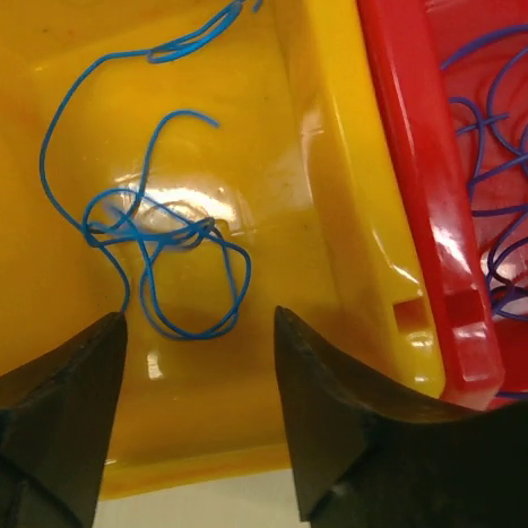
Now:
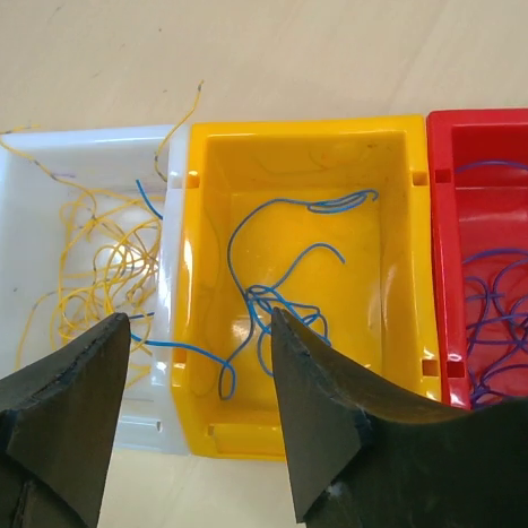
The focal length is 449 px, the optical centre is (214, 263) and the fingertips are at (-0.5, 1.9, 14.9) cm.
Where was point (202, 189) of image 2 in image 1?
out of view
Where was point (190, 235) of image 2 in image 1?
out of view
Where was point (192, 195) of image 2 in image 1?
out of view
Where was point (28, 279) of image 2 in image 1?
out of view
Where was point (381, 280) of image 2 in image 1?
[300, 148]
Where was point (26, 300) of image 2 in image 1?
out of view
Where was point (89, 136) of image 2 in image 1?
out of view
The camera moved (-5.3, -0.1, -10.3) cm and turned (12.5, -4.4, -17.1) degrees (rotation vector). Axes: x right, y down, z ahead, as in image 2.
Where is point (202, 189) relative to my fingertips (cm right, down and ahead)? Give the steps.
Same point in image 1: out of view, so can't triangulate
Estimated depth: about 23.5 cm
Right of the camera = (x - centre x) * depth / focal length = (202 - 214) * 23.5 / 449 = -0.6 cm
Down from the camera = (y - centre y) * depth / focal length = (189 - 263) * 23.5 / 449 = -3.9 cm
Offset = (right, down, depth) - fingertips = (-0.6, -3.9, 23.5) - (-0.5, 1.9, 14.9) = (-0.1, -5.8, 8.6) cm
Would the fingertips close on that exact spot? no
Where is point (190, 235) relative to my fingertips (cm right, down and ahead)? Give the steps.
Same point in image 1: out of view, so can't triangulate
Estimated depth: about 22.9 cm
Right of the camera = (x - centre x) * depth / focal length = (190 - 214) * 22.9 / 449 = -1.2 cm
Down from the camera = (y - centre y) * depth / focal length = (235 - 263) * 22.9 / 449 = -1.4 cm
Offset = (right, down, depth) - fingertips = (-1.2, -1.4, 22.9) - (-0.5, 1.9, 14.9) = (-0.7, -3.3, 8.0) cm
Would the fingertips close on that exact spot? no
